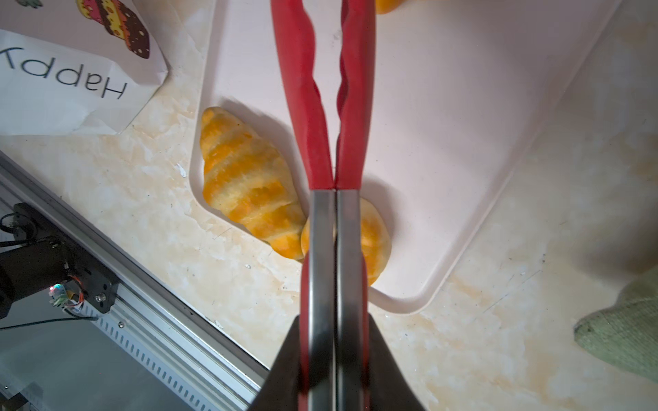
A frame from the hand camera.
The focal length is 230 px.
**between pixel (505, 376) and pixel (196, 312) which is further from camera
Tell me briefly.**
Farther: pixel (196, 312)

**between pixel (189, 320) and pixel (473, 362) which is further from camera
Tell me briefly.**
Farther: pixel (189, 320)

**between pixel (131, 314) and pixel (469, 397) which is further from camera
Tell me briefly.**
Farther: pixel (131, 314)

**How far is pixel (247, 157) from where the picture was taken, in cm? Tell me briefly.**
Roughly 19 cm.

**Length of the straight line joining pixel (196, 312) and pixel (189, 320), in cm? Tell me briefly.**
~2 cm

